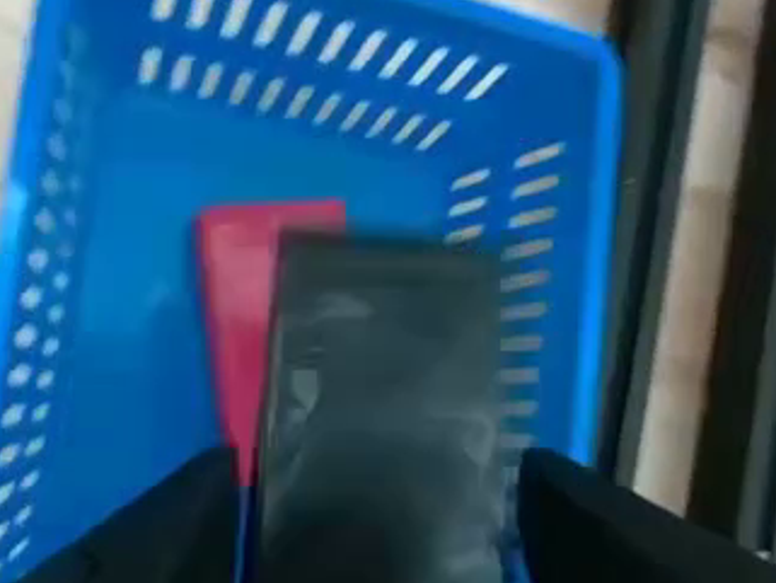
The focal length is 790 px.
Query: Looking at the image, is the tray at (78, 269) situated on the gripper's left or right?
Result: left
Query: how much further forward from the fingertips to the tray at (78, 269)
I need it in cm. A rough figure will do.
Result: 8 cm
